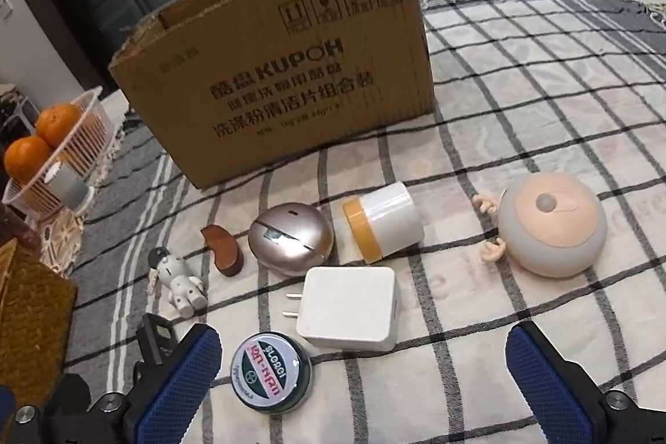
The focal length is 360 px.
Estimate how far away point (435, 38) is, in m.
0.375
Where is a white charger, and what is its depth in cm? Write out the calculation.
Location: (348, 307)
Opposite edges: (339, 348), (342, 267)
Size in the image = √((342 - 339)² + (348 - 267)²) = 81 px
Physical size ≈ 4.6 cm
Depth = focal length × physical size / size in the image = 360 × 4.6 / 81 = 20.4 cm
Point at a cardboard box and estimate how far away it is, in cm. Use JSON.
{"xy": [297, 52], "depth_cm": 22.4}
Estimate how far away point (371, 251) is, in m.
0.206
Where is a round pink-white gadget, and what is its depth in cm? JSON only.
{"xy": [550, 216], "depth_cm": 17.9}
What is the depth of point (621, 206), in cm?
20.1
